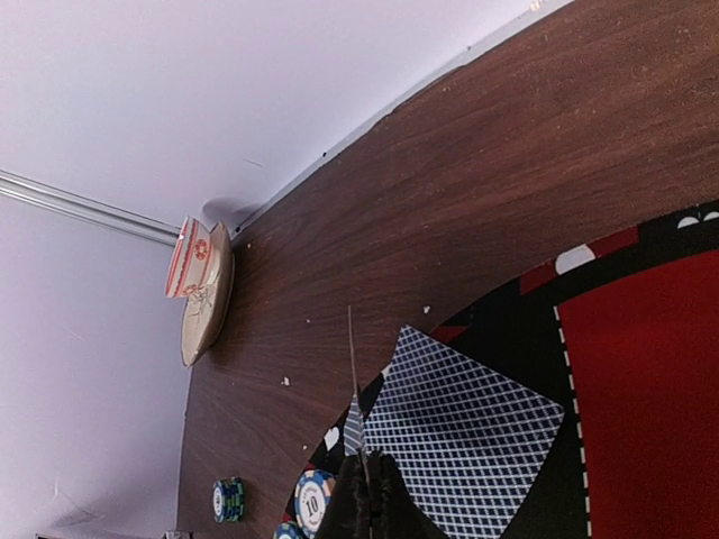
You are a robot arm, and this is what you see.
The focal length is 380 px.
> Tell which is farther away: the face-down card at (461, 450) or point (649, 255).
face-down card at (461, 450)
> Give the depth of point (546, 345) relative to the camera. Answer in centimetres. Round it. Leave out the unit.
11
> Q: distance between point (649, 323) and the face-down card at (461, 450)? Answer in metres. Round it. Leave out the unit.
0.08
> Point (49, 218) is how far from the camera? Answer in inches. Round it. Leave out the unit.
19
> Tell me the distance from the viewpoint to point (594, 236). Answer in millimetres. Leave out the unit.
108
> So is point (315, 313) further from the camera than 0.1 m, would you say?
yes
